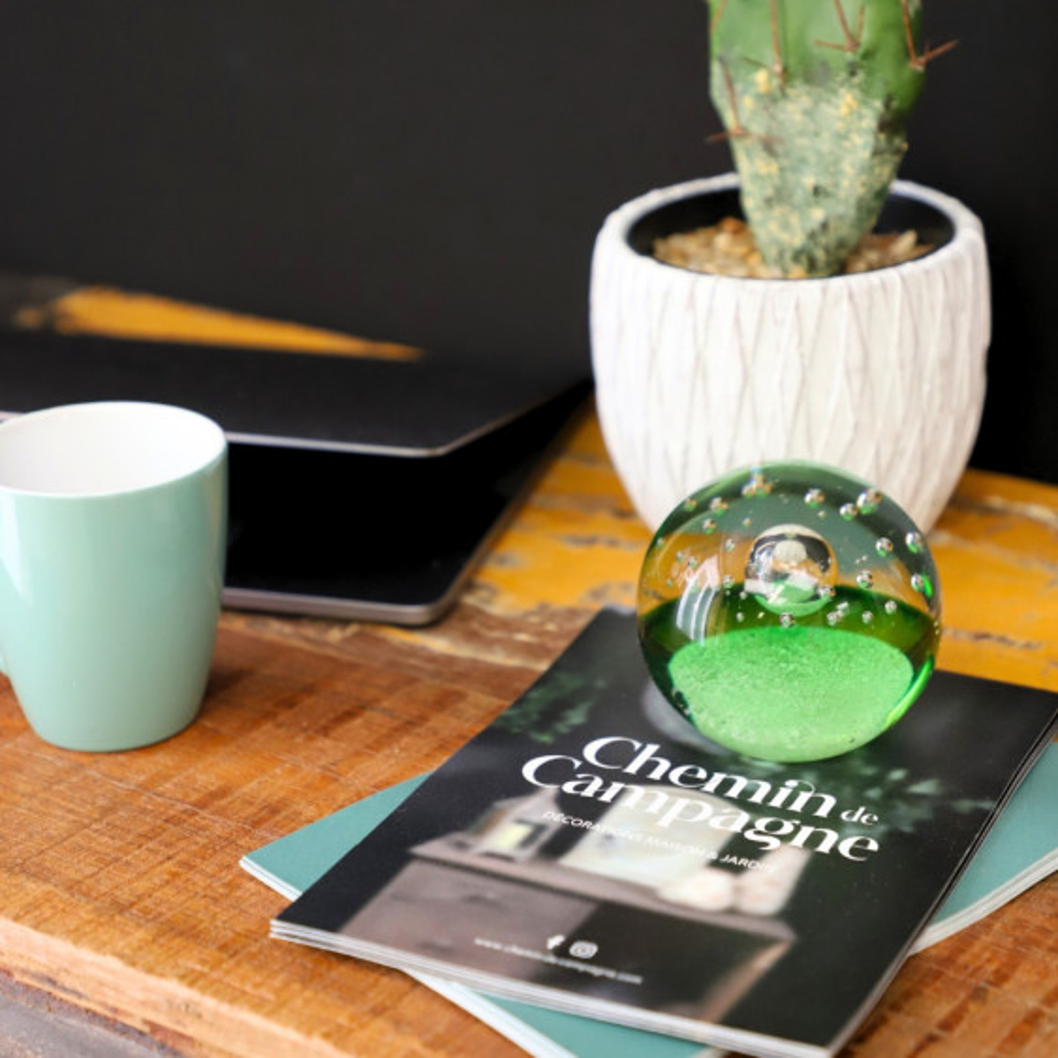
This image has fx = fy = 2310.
How far away from the viewer does the textured white pot sit? No need to be exact.
=> 85 centimeters from the camera.
checking depth order, the surface at 876,354 or the surface at 636,889 nearer the camera?
=> It looks like the surface at 636,889 is nearer.
Estimate the distance that separates the green glass ball located at 788,609 and the textured white pot located at 788,363. No need to be exact.
=> Close to 14 centimeters.
How far off is the green glass ball from whoever took this picture? No need to be exact.
=> The depth is 74 centimeters.
How much distance lies between the surface at 40,855 and the surface at 636,889, point to point? No need to be exact.
=> 20 centimeters
Give an estimate of the distance between the surface at 876,354 and the surface at 878,2. No need to be exact.
=> Straight line: 13 centimeters.
